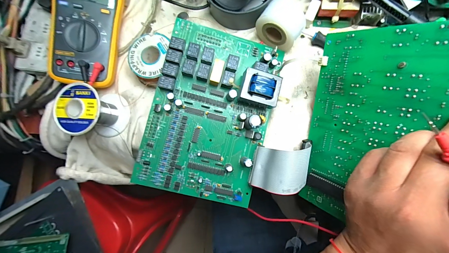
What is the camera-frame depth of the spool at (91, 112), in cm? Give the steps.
Opposite edges: (52, 111), (130, 111)
Actual size across the view: about 10.7 cm
Size in pixels = 130 - 52 = 78 px
Focal length: about 210 px
Distance from the camera = focal length * actual size / size in pixels = 210 * 10.7 / 78 = 28.8 cm
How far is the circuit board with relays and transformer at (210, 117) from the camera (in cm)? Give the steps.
Opposite edges: (235, 35), (189, 196)
Actual size across the view: about 21.5 cm
Size in pixels = sqrt((235 - 189)^2 + (196 - 35)^2) = 167 px
Distance from the camera = focal length * actual size / size in pixels = 210 * 21.5 / 167 = 27.0 cm
